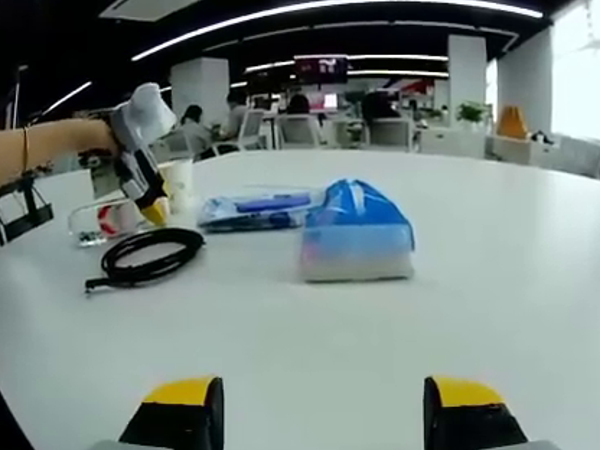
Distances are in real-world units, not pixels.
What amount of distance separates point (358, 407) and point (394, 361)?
4.5 centimetres

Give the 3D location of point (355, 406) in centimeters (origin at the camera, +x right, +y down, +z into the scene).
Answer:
(3.0, 10.1, 14.7)

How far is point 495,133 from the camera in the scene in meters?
2.973

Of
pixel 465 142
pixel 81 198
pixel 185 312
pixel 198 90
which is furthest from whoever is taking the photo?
pixel 198 90

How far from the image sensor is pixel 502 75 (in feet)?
14.470

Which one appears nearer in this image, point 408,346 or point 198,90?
point 408,346

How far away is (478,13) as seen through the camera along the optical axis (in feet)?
11.132

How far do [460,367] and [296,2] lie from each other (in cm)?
477.8

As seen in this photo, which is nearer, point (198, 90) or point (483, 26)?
point (483, 26)

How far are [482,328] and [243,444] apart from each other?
18.7 centimetres

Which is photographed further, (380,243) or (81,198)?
(81,198)

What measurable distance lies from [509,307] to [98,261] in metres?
0.474

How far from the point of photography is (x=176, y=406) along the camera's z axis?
79 millimetres

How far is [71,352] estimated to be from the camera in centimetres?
18.3

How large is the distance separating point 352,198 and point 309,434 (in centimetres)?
21.4

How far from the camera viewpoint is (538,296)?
0.217 m

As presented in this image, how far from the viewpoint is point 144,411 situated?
2.89 inches

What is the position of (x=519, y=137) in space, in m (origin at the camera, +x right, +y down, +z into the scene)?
(2.418, -1.022, 2.648)

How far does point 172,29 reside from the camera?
394.4cm

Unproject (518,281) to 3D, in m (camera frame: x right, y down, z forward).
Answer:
(0.219, 0.054, 0.245)

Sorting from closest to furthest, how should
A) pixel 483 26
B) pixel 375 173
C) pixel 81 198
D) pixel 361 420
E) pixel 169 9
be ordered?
pixel 361 420
pixel 375 173
pixel 81 198
pixel 169 9
pixel 483 26

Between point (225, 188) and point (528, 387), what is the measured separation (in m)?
0.657

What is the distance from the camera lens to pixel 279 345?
0.201 m
